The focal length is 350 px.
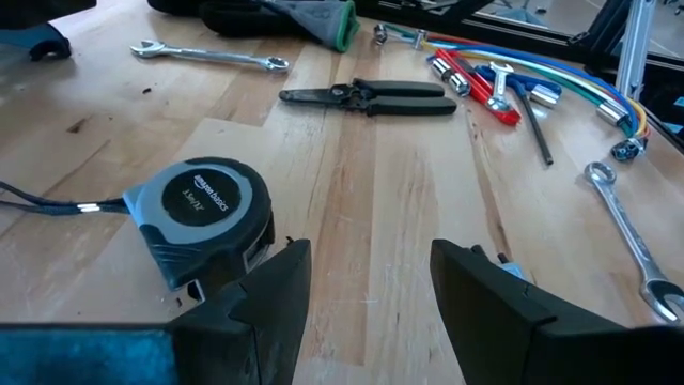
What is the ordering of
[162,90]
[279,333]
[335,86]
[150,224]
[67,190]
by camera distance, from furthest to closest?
1. [335,86]
2. [162,90]
3. [67,190]
4. [150,224]
5. [279,333]

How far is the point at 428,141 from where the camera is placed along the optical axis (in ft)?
0.936

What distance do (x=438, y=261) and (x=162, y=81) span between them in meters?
0.280

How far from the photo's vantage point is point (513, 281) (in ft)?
0.250

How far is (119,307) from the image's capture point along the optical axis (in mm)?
147

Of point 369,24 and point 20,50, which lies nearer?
point 20,50

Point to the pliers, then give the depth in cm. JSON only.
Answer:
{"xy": [368, 96], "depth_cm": 30.6}

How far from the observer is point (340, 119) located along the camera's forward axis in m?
0.287

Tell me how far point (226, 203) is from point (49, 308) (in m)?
0.083

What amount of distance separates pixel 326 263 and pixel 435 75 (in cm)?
28.8

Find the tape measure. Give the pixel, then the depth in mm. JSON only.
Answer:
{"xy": [203, 214], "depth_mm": 150}

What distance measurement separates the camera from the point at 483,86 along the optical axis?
14.58 inches

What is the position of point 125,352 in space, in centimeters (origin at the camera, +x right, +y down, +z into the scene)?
(-2.2, 1.6, 3.5)

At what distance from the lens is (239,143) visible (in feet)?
0.794

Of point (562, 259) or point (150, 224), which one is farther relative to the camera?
point (562, 259)

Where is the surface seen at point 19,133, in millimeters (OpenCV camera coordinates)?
(-202, -39, 213)

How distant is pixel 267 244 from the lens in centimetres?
16.7

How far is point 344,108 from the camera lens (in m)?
0.300

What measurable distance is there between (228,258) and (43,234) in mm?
101
